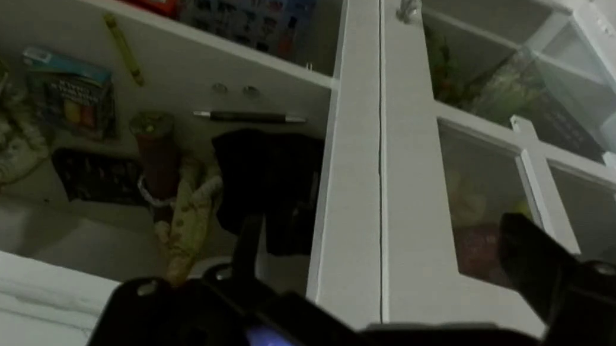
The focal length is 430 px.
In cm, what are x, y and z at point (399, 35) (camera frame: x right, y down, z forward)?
(10.9, -16.4, 52.1)

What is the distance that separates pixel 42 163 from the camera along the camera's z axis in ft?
2.011

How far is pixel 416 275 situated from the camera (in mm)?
302

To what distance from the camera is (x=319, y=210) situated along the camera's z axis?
1.122 ft

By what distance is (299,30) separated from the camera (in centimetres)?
66.2

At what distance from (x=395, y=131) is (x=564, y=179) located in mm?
219

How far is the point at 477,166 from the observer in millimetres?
525

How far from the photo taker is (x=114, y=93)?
0.508 metres

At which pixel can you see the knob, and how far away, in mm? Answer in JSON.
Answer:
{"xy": [410, 7], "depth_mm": 539}

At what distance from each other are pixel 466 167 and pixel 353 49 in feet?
0.645

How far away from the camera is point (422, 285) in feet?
0.979

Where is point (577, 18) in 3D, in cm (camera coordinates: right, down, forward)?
(54.1, -31.1, 88.1)

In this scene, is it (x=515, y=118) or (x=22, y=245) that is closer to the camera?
(x=515, y=118)

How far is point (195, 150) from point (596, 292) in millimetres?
513

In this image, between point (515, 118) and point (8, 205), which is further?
point (8, 205)

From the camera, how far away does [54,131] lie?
552 mm

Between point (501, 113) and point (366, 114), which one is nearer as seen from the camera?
point (366, 114)

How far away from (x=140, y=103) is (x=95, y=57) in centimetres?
6.9
